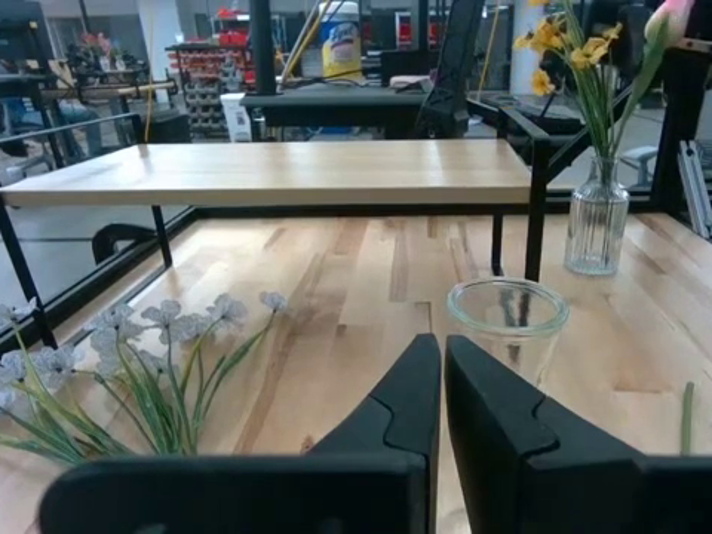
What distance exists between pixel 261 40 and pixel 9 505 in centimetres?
107.1

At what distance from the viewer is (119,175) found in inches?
21.75

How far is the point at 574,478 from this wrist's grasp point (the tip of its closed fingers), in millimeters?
64

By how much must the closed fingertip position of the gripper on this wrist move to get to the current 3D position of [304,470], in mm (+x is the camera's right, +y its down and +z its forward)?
(-24, -5, -73)

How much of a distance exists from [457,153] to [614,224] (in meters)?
0.199

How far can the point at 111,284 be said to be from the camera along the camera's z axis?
1.981ft

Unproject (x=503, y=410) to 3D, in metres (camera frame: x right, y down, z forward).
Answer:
(0.021, 0.021, 0.068)

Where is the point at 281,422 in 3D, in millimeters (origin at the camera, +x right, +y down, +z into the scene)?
(-56, 118, 370)

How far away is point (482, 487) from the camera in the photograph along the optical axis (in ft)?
0.236

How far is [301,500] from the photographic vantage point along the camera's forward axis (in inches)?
1.38

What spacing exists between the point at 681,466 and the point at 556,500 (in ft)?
0.057

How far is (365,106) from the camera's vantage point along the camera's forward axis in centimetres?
115.7

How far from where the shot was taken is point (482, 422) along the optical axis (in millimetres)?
72

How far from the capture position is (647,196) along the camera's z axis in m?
0.707

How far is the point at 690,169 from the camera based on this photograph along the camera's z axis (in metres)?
0.628

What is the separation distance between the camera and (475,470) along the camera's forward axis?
75 mm

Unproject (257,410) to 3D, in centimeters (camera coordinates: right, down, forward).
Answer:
(-7.6, 11.2, 38.3)

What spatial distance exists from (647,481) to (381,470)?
19mm

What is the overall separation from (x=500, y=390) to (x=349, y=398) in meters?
0.325

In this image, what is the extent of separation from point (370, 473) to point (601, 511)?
2.1cm
